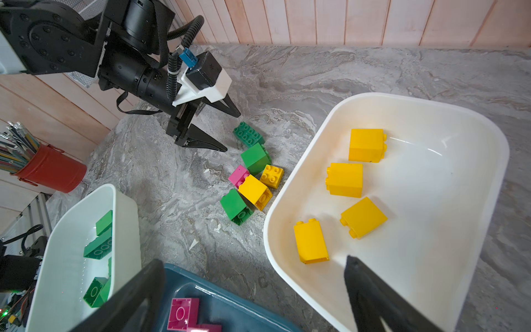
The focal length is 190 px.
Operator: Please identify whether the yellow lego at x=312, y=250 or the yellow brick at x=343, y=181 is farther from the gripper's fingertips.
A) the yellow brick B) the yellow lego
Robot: A) the yellow brick
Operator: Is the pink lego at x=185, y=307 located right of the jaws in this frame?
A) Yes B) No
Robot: B) No
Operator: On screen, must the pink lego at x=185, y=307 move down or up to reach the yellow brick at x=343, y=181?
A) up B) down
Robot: A) up
